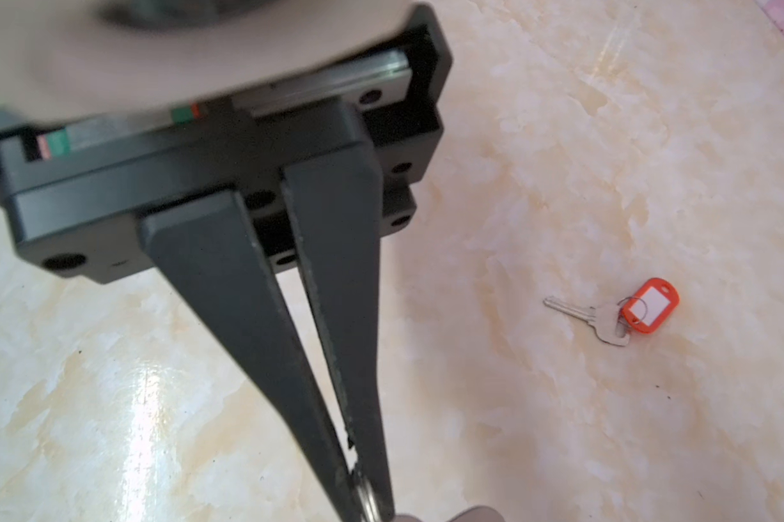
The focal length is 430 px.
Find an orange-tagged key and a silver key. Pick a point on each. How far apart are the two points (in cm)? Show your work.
Orange-tagged key: at (649, 306), depth ≈ 26.8 cm
Silver key: at (611, 333), depth ≈ 26.3 cm
Gap in the image plane ≈ 3.1 cm
Depth gap = 26.8 - 26.3 = 0.5 cm
Total distance = √(gap in the image plane² + depth gap²) = √(3.1² + 0.5²) = 3.1 cm
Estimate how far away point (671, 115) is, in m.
0.354
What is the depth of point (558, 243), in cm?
29.3
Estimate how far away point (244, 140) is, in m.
0.085
